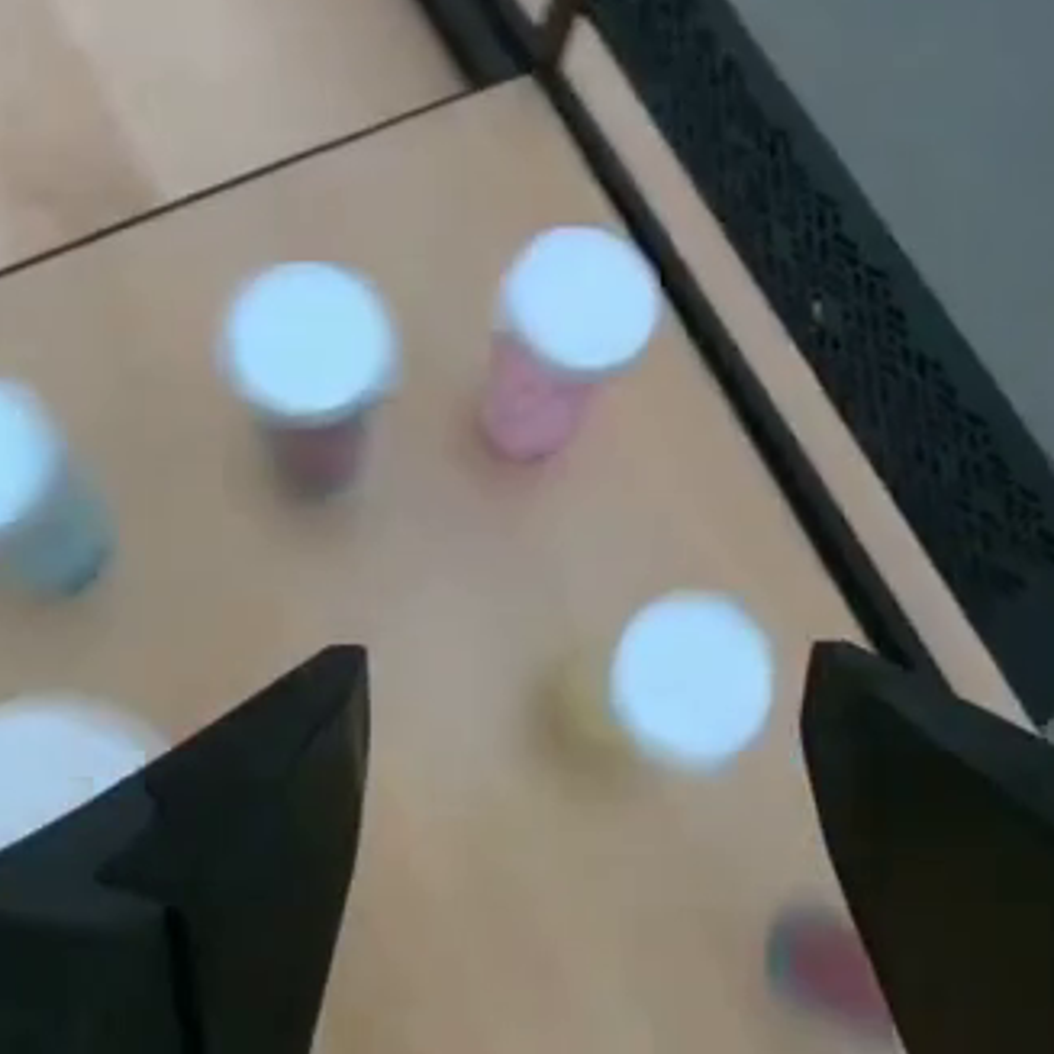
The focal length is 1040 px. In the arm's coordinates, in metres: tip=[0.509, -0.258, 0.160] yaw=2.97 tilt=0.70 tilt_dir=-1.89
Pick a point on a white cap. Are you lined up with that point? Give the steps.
White cap: at (578, 285)
Going straight down, the gripper lands at: (474, 778)
Offset right in the image ≈ 0.010 m
Offset up in the image ≈ 0.076 m
Image right, in the arm's axes = (cos(yaw), sin(yaw)) = (cos(2.97), sin(2.97)) = (-0.985, 0.171)
Image up, in the arm's axes = (-sin(yaw), cos(yaw)) = (-0.171, -0.985)
Move = offset right × image right + offset up × image up = 0.010 × (-0.985, 0.171) + 0.076 × (-0.171, -0.985) = (-0.023, -0.073) m
Target = tip + move = (0.509, -0.258) + (-0.023, -0.073) = (0.486, -0.331) m
Distance to move = √((-0.023)² + (-0.073)²) = 0.077 m
Lined up (within 0.02 m)? 0.077 ≥ 0.02, so no
